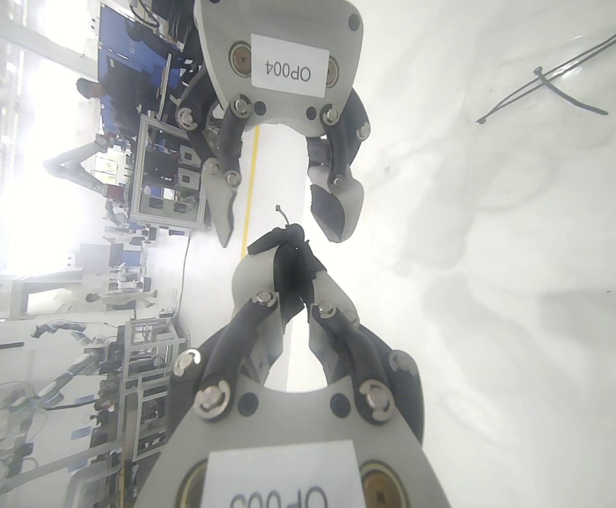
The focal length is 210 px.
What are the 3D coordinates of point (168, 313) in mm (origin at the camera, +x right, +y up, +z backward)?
(-2671, -1268, -4473)

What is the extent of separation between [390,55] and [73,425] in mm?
5324

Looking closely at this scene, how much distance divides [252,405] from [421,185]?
30.1 centimetres

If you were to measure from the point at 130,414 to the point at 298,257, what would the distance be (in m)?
4.101

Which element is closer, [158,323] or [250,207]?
[250,207]

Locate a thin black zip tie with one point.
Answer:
(284,218)

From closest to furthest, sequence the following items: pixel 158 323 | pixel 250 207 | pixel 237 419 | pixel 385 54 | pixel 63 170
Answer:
pixel 237 419
pixel 385 54
pixel 250 207
pixel 63 170
pixel 158 323

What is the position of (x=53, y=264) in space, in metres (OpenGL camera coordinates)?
(-4.995, -0.252, -4.417)

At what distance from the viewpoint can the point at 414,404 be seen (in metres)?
0.064

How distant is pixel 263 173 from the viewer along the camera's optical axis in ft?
6.685

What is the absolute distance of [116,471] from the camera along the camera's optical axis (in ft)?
9.255

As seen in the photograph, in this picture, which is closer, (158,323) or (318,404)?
(318,404)

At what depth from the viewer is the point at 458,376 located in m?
0.227

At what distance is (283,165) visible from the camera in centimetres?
175.7

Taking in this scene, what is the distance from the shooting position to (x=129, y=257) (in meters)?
5.071

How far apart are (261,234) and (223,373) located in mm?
1922

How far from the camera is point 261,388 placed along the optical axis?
0.064 m

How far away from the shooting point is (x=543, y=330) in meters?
0.184
